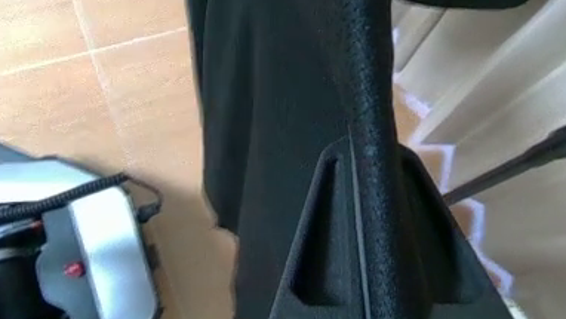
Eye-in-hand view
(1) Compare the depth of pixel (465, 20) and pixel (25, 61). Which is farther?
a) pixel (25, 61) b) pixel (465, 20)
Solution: a
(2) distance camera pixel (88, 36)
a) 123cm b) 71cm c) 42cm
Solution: a
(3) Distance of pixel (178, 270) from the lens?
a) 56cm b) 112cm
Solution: b
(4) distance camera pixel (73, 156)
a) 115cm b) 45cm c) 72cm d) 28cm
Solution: a
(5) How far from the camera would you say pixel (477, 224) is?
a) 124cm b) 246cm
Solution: a
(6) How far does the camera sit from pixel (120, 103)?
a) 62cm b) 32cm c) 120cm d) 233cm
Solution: c
